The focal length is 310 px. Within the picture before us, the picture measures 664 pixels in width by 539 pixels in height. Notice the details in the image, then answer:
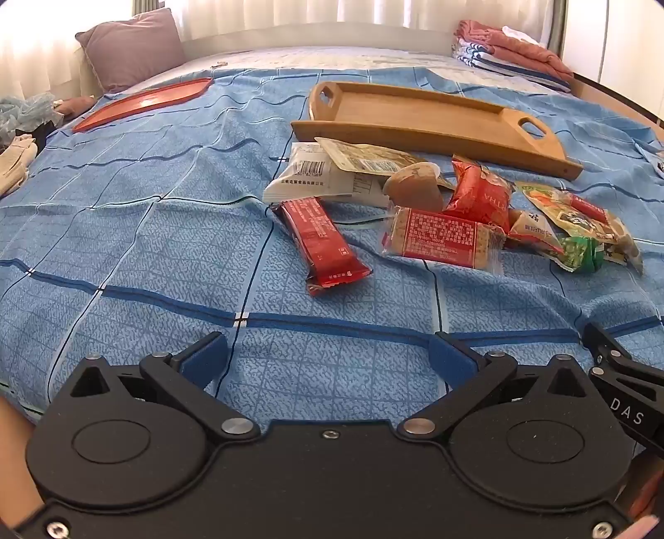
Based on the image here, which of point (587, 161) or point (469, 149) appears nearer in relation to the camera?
point (469, 149)

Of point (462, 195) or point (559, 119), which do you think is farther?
point (559, 119)

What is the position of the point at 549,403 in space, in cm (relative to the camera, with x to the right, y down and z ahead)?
(5.4, 3.5, 5.6)

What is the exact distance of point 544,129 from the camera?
0.363 metres

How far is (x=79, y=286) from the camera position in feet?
0.554

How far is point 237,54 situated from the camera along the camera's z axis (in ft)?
4.224

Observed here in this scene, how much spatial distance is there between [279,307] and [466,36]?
173.5cm

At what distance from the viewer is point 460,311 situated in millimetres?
163

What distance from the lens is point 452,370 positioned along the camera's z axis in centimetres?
10.5

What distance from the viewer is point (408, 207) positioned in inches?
7.91

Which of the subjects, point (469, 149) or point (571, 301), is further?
point (469, 149)

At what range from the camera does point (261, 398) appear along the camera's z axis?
126 millimetres

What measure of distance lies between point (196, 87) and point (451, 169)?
677mm

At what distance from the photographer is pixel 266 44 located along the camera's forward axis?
1366mm

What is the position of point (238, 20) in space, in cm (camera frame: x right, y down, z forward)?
(-49.7, -130.5, 124.9)

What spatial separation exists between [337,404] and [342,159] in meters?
0.171

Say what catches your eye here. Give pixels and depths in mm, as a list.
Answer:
- bare wooden tray (415,111): 429 mm
- lone red bar (322,244): 180 mm

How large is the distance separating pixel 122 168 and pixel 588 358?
483 mm
